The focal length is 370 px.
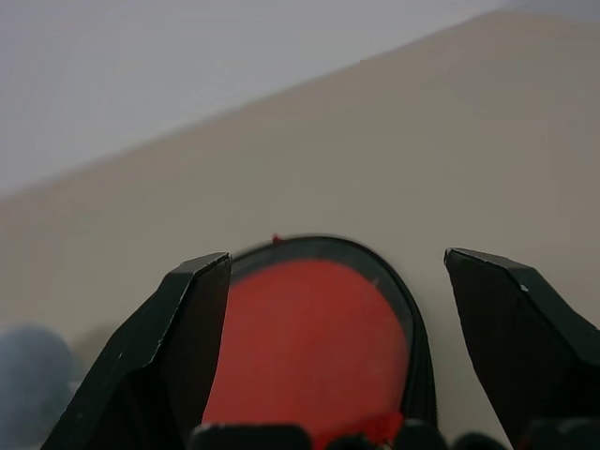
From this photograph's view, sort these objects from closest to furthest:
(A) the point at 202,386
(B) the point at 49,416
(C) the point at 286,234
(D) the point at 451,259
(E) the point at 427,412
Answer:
(A) the point at 202,386 → (D) the point at 451,259 → (E) the point at 427,412 → (B) the point at 49,416 → (C) the point at 286,234

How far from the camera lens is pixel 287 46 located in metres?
0.560

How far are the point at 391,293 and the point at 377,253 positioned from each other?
34 mm

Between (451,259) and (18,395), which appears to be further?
(18,395)

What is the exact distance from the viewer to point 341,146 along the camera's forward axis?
380 millimetres

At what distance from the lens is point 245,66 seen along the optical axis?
0.569 metres

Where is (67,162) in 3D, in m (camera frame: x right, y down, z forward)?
(-0.389, -0.106, 0.627)

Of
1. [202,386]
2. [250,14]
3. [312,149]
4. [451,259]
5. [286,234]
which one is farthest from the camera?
[250,14]

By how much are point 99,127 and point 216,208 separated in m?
0.357

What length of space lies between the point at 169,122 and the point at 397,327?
0.536m

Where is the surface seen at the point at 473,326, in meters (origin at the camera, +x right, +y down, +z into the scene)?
(0.042, 0.024, 0.086)

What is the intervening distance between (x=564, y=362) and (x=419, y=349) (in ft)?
0.391

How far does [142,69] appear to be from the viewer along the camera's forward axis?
0.555 meters

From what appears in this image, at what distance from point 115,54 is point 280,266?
0.472m

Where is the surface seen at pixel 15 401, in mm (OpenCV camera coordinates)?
(-151, 96, 197)

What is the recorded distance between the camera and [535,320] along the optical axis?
0.065 meters

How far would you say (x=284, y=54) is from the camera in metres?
0.566

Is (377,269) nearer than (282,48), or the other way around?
(377,269)

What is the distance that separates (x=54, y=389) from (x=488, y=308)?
23.6cm

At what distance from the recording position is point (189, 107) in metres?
0.593

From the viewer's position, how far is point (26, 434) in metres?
0.198

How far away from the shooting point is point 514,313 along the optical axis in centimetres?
7.1

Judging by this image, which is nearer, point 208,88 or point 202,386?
point 202,386
